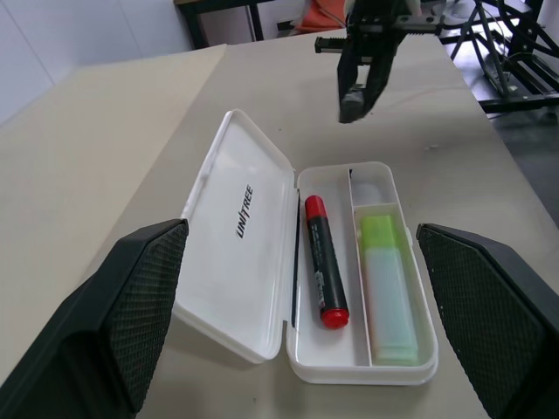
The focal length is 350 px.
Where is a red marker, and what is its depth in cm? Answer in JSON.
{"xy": [325, 271], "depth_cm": 23.7}
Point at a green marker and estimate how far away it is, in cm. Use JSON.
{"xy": [385, 288], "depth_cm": 23.3}
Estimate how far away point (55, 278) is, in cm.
31.3
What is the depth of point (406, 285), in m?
0.235
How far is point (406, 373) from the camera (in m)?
0.185
